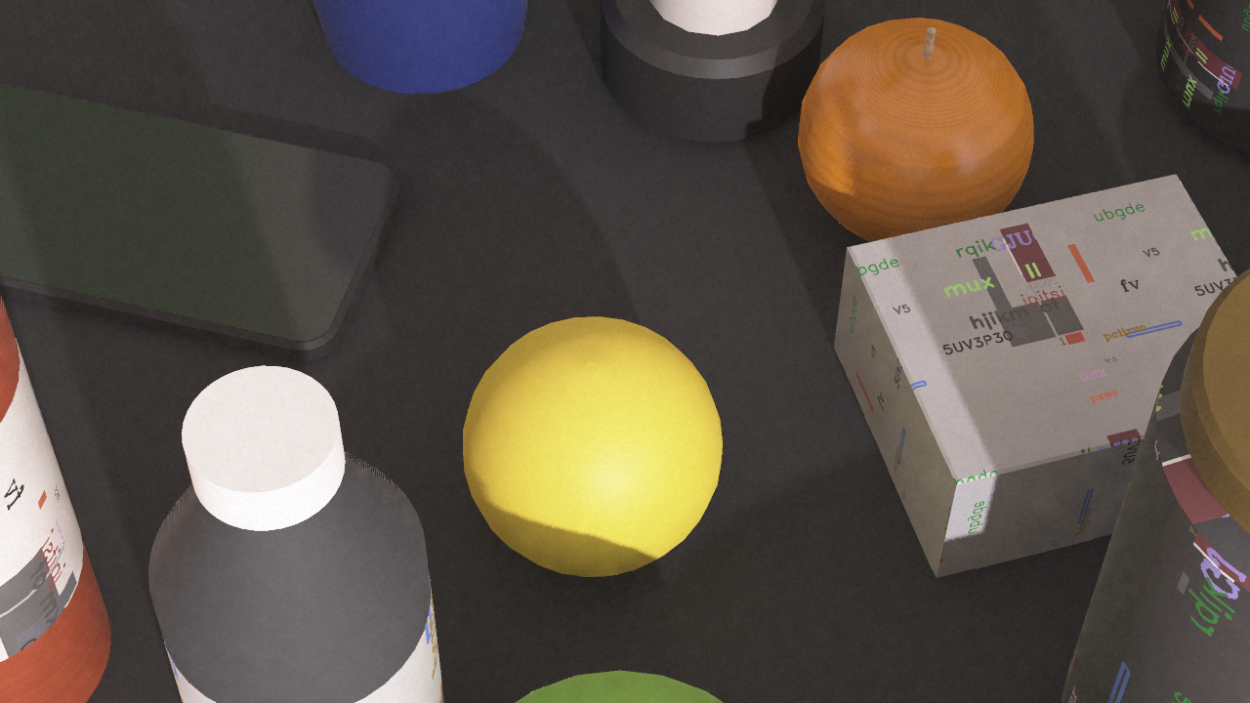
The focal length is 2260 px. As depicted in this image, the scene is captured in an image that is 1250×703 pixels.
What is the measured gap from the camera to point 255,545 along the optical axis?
440 millimetres

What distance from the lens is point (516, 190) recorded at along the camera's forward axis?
2.225 feet

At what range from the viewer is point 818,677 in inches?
22.73

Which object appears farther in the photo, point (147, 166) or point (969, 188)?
point (147, 166)

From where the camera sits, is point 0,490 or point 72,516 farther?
point 72,516

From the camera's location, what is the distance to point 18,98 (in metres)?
0.69

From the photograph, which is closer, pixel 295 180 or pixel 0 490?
pixel 0 490

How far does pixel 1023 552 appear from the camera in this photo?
59.7cm

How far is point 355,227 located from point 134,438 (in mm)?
90

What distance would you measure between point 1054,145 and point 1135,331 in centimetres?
11.7

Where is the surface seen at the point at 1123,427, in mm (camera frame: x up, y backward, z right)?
(-19, -570, 126)

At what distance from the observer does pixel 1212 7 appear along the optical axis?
0.66 metres

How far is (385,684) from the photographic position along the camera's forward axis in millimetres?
470

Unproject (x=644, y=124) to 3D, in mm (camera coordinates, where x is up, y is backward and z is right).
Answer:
(69, -690, 6)

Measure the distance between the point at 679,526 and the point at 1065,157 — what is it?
201 mm

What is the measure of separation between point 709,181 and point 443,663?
0.595 ft

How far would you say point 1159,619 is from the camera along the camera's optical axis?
480 mm
